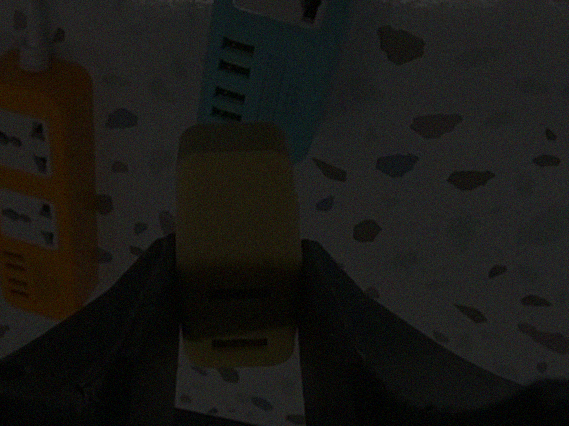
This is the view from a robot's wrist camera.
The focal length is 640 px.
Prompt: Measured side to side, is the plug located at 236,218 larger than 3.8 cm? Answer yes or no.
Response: No

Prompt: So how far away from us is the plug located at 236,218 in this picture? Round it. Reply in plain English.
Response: The plug located at 236,218 lies at roughly 13 cm from the camera.

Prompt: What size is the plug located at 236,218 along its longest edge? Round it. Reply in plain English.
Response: The longest visible dimension of the plug located at 236,218 is 6 cm.

